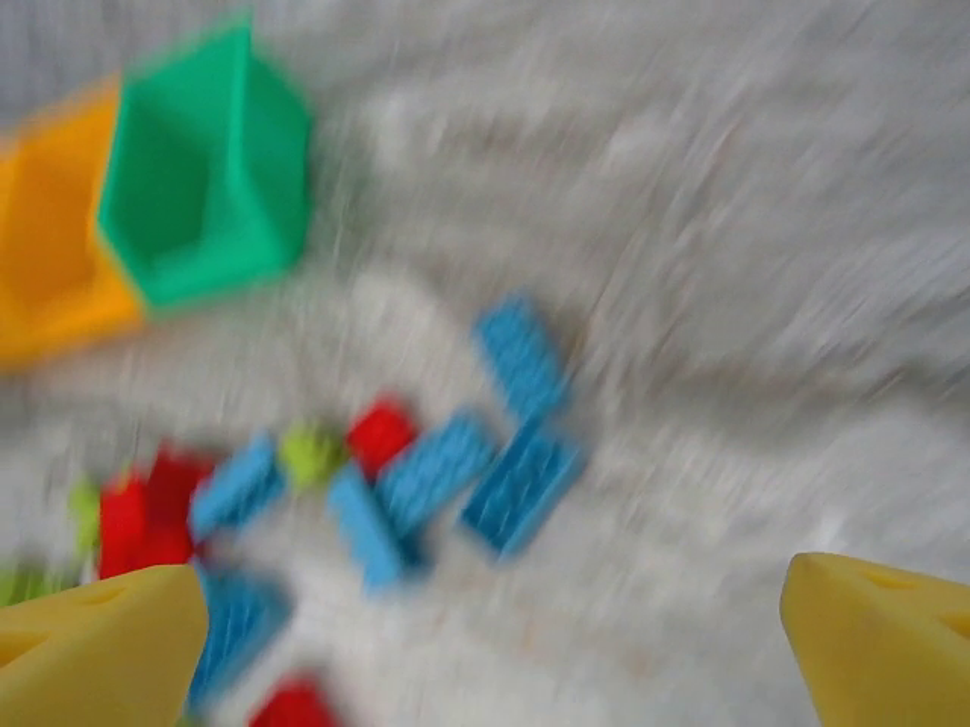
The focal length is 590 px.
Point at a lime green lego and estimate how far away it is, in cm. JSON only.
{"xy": [311, 453], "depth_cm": 32.2}
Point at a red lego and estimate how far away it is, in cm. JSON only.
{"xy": [385, 430], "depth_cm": 32.3}
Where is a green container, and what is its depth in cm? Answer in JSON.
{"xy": [203, 212], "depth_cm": 47.4}
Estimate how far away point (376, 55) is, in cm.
46.1
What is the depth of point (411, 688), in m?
0.291
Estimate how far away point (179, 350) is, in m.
0.438
